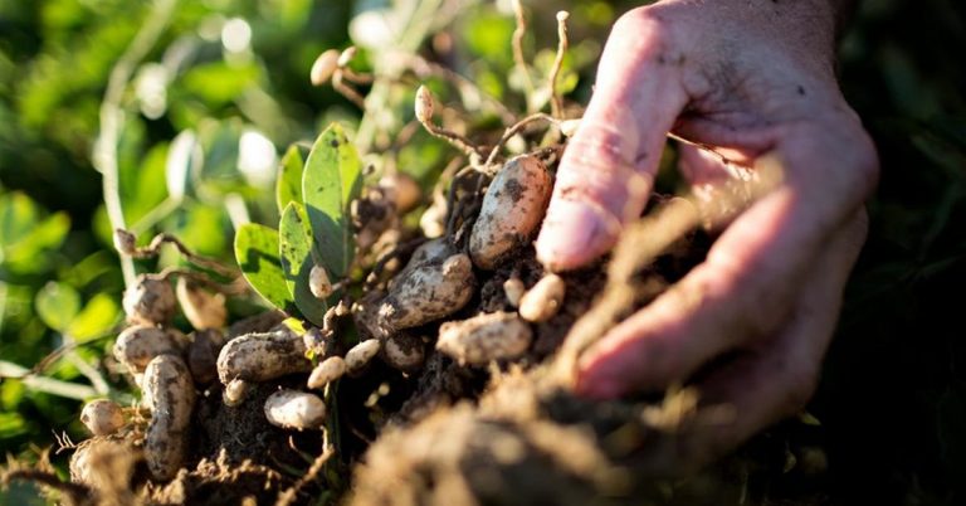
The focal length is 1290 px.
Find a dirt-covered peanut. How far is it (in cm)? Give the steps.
Location: (167, 414)
Endpoints: (165, 480), (170, 355)
Size in pixels = √((170 - 165)² + (480 - 355)²) = 125 px
Actual size ≈ 3.5 cm
Depth = focal length × actual size / size in pixels = 1290 × 3.5 / 125 = 36.1 cm
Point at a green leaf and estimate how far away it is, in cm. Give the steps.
Location: (332, 198)
Endpoints: (331, 125), (333, 280)
Size in pixels = √((333 - 331)² + (280 - 125)²) = 155 px
Actual size ≈ 4.6 cm
Depth = focal length × actual size / size in pixels = 1290 × 4.6 / 155 = 38.3 cm
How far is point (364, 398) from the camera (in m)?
0.368
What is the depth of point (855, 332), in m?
0.420
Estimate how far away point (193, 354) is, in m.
0.386
